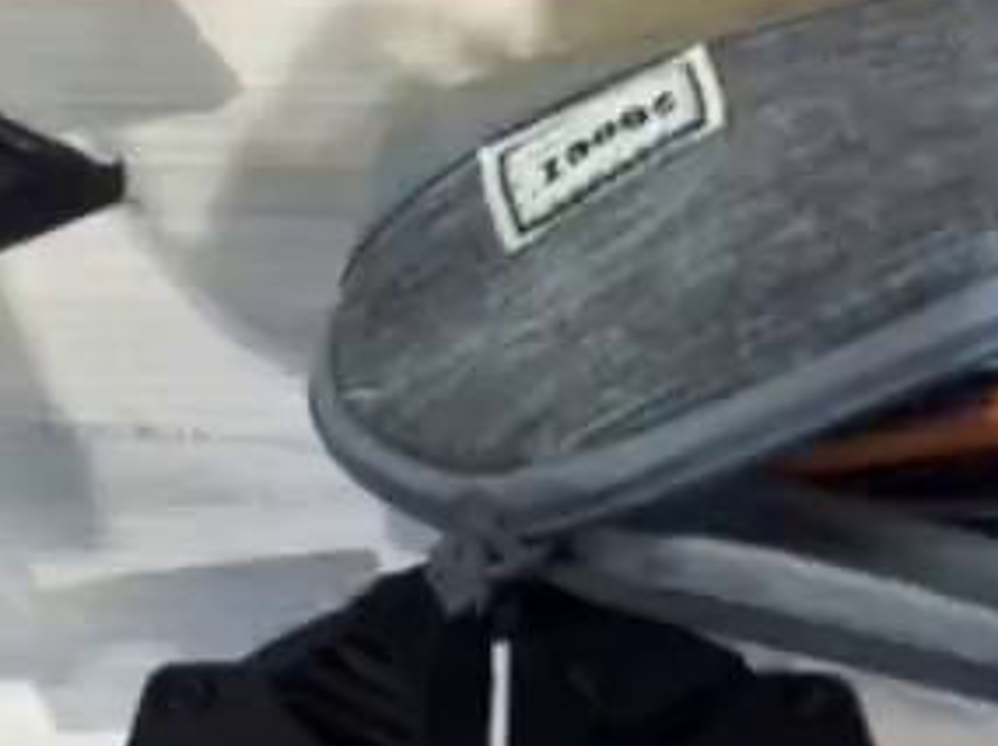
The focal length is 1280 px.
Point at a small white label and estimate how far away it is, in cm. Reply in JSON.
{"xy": [660, 110], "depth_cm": 18.0}
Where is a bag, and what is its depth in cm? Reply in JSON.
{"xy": [891, 190], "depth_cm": 14.5}
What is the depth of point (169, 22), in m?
0.224
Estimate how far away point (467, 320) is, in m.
0.185
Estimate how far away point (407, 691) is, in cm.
15.1
